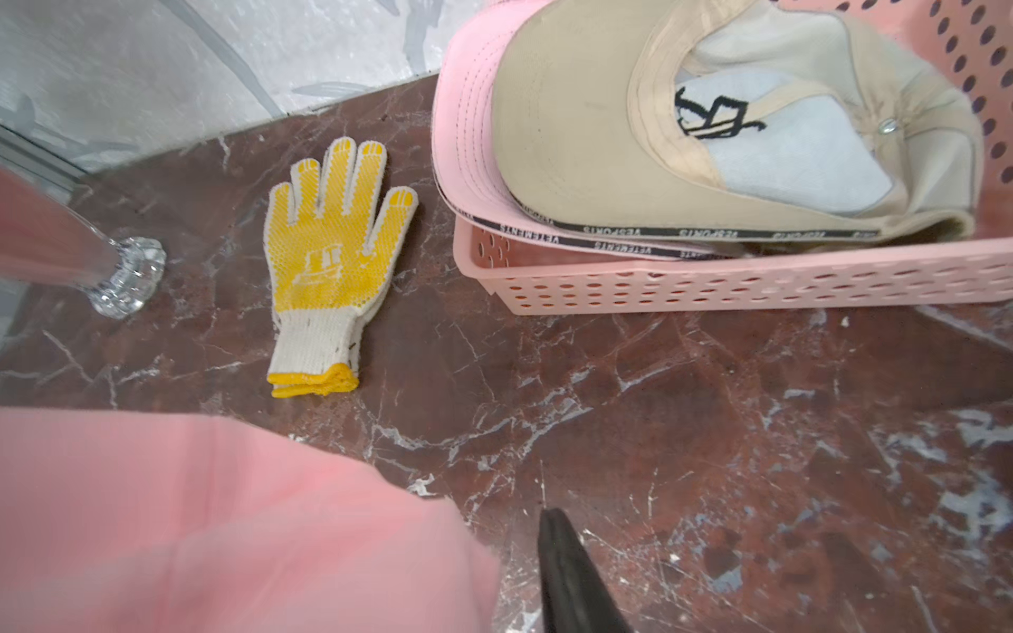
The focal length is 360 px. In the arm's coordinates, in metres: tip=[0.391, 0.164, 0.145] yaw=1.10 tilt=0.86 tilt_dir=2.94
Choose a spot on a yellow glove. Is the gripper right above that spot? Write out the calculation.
Yellow glove: at (332, 251)
Where the gripper would land: (563, 489)
Error right in the picture: about -0.187 m
Error up in the picture: about 0.174 m
Picture right, in the arm's axes = (cos(yaw), sin(yaw)) = (cos(1.10), sin(1.10)) = (0.454, 0.891)
Picture up, in the arm's axes = (-sin(yaw), cos(yaw)) = (-0.891, 0.454)
Move = error right * picture right + error up * picture up = -0.187 * (0.454, 0.891) + 0.174 * (-0.891, 0.454) = (-0.240, -0.088) m
New position = tip + move = (0.391, 0.164) + (-0.240, -0.088) = (0.151, 0.076) m
Length of the move = sqrt((-0.240)^2 + (-0.088)^2) = 0.256 m
Lined up (within 0.02 m)? 0.256 >= 0.02, so no
